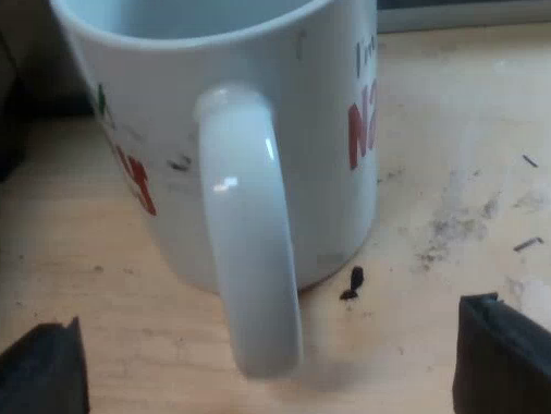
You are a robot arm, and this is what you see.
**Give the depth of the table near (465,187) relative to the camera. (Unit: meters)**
0.236

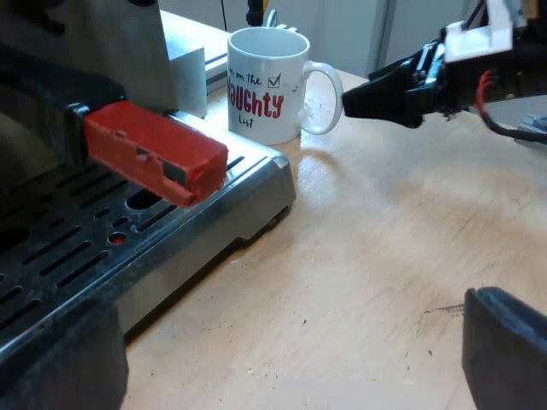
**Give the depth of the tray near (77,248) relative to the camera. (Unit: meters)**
0.322

